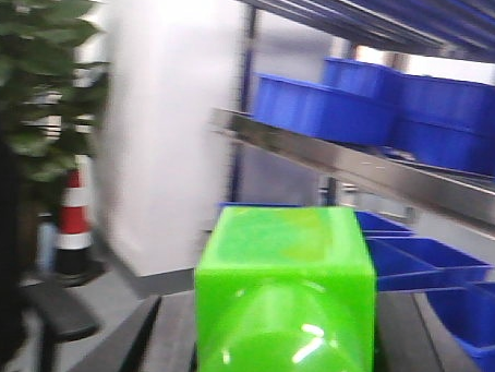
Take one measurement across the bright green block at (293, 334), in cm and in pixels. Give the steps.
Physical size ≈ 2.8 cm
Edge pixels: (196, 332), (373, 337)
Apparent size = √((373 − 196)² + (337 − 332)²) = 177 px
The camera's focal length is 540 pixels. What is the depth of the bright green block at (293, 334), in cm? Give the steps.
Depth = focal length × physical size / apparent size = 540 × 2.8 / 177 = 8.5 cm
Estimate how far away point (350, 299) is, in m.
0.084
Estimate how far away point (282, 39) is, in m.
2.439
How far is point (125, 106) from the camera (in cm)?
244.6
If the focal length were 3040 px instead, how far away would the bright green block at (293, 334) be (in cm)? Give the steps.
Depth = focal length × physical size / apparent size = 3040 × 2.8 / 177 = 48.1 cm
